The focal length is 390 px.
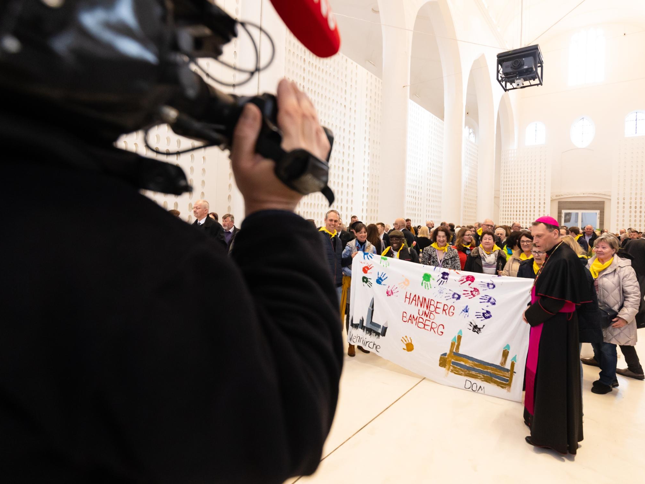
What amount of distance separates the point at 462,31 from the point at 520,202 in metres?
8.53

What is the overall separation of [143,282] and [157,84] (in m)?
0.22

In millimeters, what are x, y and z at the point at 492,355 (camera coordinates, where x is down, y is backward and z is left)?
(1064, -3760, -1590)

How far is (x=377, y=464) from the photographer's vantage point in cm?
265

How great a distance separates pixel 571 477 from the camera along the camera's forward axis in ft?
8.71

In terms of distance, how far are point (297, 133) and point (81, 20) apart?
0.32 metres

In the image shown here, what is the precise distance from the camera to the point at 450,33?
13914 mm

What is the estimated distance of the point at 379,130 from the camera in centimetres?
1243

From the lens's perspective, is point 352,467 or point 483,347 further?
point 483,347

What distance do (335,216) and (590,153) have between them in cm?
2151

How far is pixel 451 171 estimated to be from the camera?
48.1 feet

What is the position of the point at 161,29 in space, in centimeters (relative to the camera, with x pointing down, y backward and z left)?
(-24, -43, 18)

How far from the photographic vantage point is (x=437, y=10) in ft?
43.8

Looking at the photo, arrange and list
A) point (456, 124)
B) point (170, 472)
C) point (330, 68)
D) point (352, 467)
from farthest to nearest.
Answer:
1. point (456, 124)
2. point (330, 68)
3. point (352, 467)
4. point (170, 472)

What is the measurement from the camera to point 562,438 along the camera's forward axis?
2829mm

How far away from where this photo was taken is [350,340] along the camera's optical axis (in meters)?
4.72

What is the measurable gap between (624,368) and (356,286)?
10.9 feet

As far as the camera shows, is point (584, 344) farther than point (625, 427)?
Yes

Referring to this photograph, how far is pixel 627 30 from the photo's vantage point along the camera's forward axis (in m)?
20.9

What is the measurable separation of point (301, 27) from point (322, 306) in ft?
2.34

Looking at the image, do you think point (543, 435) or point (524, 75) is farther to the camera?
point (524, 75)

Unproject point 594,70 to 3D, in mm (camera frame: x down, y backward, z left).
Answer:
(-9238, -21816, -14661)

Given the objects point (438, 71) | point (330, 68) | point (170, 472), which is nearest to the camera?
point (170, 472)
